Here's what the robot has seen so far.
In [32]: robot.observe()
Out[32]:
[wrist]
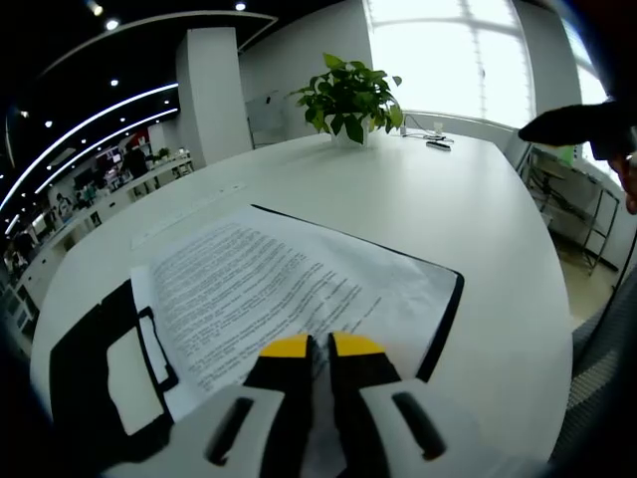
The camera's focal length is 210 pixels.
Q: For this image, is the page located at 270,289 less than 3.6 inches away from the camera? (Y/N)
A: N.
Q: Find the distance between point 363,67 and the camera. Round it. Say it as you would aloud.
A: Twenty-three inches.
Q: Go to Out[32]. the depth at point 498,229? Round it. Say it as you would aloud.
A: Eight inches.
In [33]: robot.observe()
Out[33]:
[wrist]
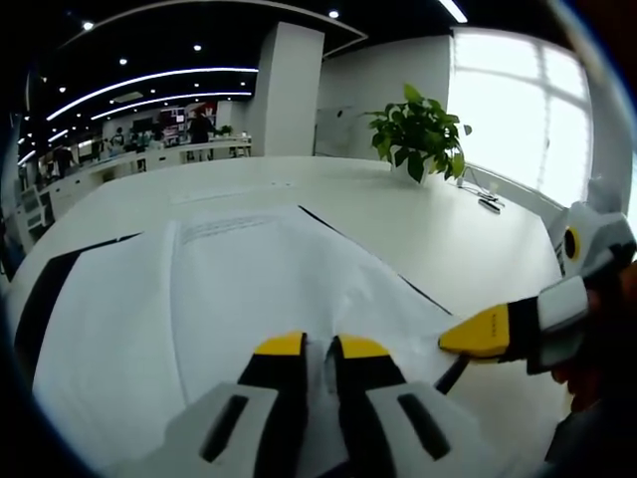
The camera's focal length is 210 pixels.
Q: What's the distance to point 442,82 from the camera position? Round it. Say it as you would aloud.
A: Sixty-two inches.
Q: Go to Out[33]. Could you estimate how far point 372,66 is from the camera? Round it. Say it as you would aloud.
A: Ninety inches.
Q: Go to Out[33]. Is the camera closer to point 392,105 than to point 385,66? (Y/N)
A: Y.
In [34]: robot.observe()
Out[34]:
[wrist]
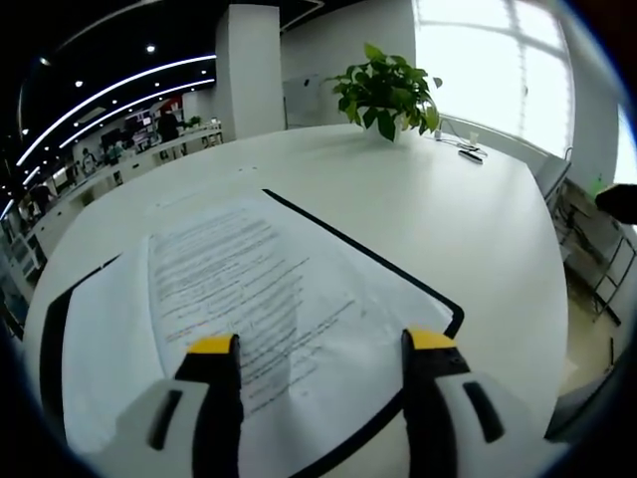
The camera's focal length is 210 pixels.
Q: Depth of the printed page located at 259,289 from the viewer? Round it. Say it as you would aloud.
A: Six inches.
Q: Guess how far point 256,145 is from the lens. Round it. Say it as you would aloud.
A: Twenty-seven inches.
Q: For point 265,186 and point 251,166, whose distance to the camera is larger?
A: Point 251,166.
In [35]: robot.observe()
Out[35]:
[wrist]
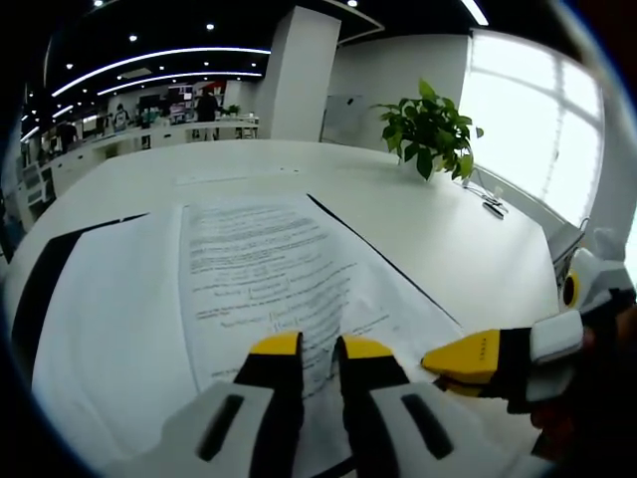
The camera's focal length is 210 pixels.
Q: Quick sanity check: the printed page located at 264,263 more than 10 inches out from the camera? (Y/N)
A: N.
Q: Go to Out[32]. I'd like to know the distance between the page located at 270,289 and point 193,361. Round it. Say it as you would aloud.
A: Three inches.
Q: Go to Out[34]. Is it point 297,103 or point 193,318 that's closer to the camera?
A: Point 193,318.
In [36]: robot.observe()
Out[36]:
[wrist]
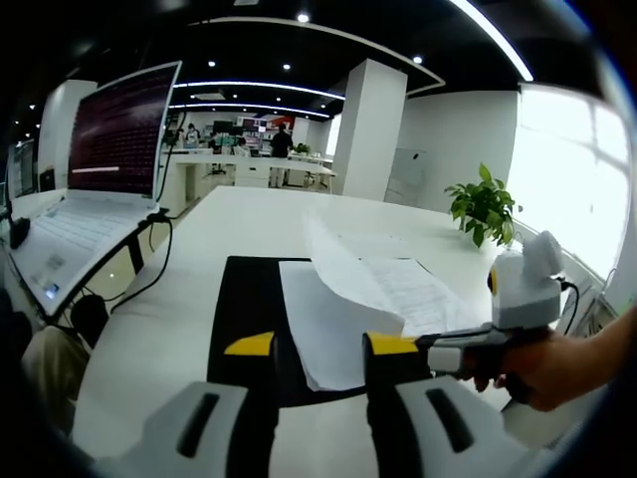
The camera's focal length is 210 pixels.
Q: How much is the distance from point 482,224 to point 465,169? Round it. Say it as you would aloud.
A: Eighty-seven inches.
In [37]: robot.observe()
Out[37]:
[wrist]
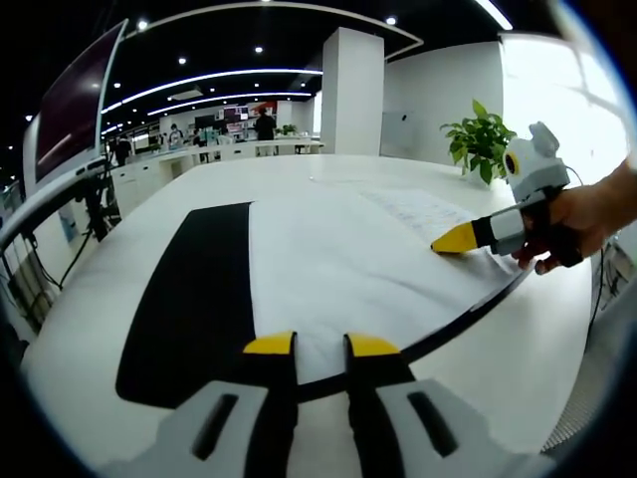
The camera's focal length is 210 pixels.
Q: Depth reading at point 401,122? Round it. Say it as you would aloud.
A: One hundred fifteen inches.
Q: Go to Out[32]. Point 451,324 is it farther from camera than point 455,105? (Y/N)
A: N.
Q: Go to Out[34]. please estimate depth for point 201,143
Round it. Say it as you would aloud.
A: One hundred forty-eight inches.
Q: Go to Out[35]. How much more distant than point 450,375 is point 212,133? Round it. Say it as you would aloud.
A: One hundred forty inches.
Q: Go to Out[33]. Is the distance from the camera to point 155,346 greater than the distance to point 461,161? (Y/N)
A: N.
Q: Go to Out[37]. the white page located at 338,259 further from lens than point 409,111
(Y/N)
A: N.
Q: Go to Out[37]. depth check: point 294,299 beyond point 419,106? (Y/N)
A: N.
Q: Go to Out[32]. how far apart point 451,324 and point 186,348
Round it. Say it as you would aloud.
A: Seven inches.
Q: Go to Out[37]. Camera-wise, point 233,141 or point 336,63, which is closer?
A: Point 336,63.
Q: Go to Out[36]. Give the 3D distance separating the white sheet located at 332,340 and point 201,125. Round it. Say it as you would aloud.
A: Two hundred eighty-four inches.
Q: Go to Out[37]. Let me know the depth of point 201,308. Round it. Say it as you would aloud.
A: Five inches.
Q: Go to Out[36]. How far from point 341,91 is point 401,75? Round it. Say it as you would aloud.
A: Ninety-two inches.
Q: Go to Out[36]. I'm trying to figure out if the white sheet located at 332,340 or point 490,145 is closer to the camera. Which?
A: The white sheet located at 332,340.
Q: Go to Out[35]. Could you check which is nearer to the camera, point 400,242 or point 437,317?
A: Point 437,317.
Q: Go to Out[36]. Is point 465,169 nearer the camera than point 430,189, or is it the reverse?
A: Point 465,169.
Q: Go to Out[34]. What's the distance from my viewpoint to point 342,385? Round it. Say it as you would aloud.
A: Four inches.
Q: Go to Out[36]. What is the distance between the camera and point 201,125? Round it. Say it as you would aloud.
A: Two hundred three inches.
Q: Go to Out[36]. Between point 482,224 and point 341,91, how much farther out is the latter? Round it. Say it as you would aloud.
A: One hundred thirty-seven inches.
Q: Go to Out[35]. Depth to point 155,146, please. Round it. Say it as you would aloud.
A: Fifty-seven inches.
